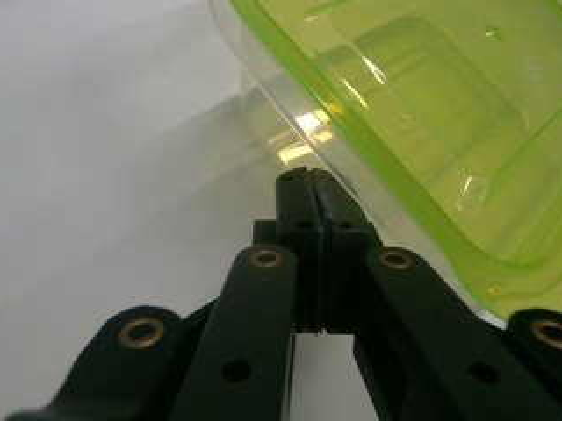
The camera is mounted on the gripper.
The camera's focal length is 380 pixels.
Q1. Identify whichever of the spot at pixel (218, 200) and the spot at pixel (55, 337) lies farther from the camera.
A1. The spot at pixel (218, 200)

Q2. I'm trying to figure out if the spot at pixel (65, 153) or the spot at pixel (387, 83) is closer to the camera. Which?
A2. The spot at pixel (65, 153)

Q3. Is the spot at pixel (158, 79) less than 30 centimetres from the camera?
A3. Yes

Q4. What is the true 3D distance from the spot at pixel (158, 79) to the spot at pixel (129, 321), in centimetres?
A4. 9.3 centimetres

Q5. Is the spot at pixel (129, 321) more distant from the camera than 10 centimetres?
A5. No

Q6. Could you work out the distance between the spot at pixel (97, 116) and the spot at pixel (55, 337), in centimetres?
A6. 6.5 centimetres

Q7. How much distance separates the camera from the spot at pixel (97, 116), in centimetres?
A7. 11.7 centimetres

